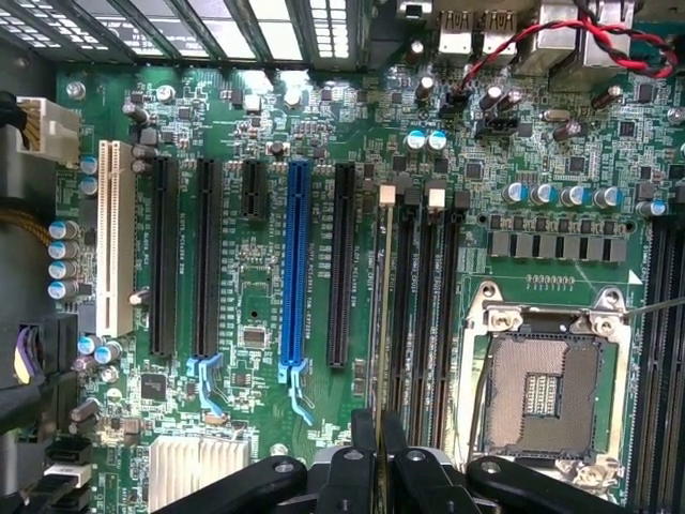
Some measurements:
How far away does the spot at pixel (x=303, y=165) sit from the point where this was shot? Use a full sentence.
The camera sees the spot at pixel (x=303, y=165) at a depth of 18.6 centimetres.
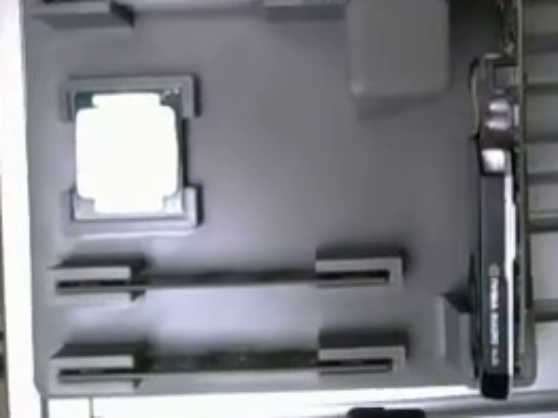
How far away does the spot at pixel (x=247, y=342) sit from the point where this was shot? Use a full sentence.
The camera sees the spot at pixel (x=247, y=342) at a depth of 36.4 centimetres.
